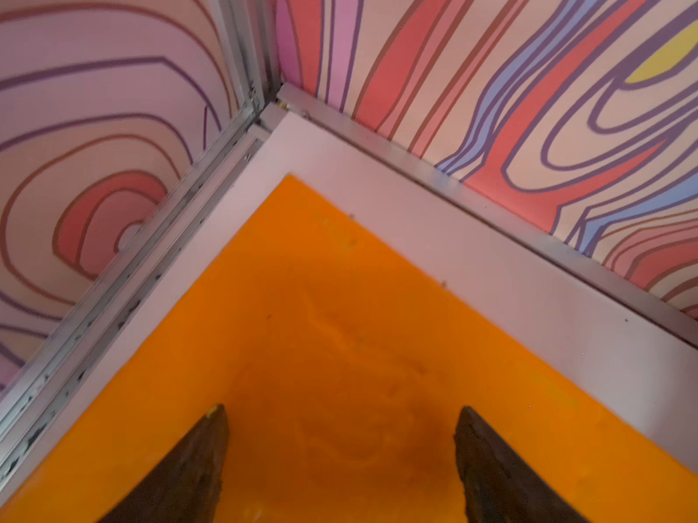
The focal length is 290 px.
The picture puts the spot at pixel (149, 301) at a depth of 0.21 m.
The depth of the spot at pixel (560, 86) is 0.19 m.
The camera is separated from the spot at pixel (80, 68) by 0.17 m.
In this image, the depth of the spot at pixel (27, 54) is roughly 0.14 m.
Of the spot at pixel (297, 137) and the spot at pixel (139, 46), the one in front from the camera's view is the spot at pixel (139, 46).
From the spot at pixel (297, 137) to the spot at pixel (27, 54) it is 0.17 m.
